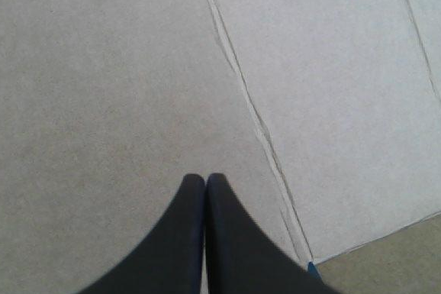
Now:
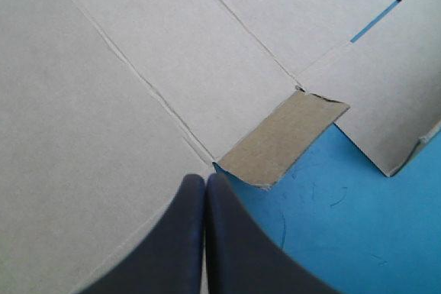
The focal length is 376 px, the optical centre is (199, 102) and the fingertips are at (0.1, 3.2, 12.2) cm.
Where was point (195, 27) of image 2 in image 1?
[359, 52]
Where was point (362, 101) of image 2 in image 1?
out of view
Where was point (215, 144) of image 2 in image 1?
[321, 238]
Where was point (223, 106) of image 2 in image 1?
[354, 189]
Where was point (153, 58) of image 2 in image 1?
[279, 79]
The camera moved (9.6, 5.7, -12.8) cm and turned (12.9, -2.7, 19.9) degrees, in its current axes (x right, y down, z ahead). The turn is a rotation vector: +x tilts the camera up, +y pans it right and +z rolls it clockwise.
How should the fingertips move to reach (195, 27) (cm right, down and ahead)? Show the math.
Match in image 1: (359, 52)
Lens distortion: small
Without the rotation = (359, 52) rotated by (-12.9, 2.7, -19.9) degrees = (364, 81)
Disparity in x = 364 − 195 = 169 px
Pixels from centre = 364 − 199 = 165 px
Depth = (focal length × move right − pixels from centre × move ahead) ÷ disparity = (376 × 9.6 − 165 × (-12.8)) ÷ 169 = (3609.6 − (-2112)) ÷ 169 = 5721.6 ÷ 169 = 33.9 cm
Right of the camera = (x − centre x) × depth ÷ focal length = (195 − 199) × 33.9 ÷ 376 = -0.4 cm
Down from the camera = (y − centre y) × depth ÷ focal length = (27 − 102) × 33.9 ÷ 376 = -6.8 cm
From the fingertips = (right, down, depth) − fingertips = (-0.4, -6.8, 33.9) − (0.1, 3.2, 12.2) = (-0.5, -10.0, 21.7) cm
If I closed now, would that point be between the fingertips? no
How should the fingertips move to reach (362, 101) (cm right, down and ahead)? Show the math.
Match in image 1: out of view, so can't triangulate
Estimated depth ≈ 32.4 cm
Right of the camera = (x − centre x) × depth ÷ focal length = (362 − 199) × 32.4 ÷ 376 = 14.0 cm
Down from the camera = (y − centre y) × depth ÷ focal length = (101 − 102) × 32.4 ÷ 376 = -0.1 cm
From the fingertips = (right, down, depth) − fingertips = (14.0, -0.1, 32.4) − (0.1, 3.2, 12.2) = (13.9, -3.3, 20.2) cm
If I closed now, would that point be between the fingertips? no
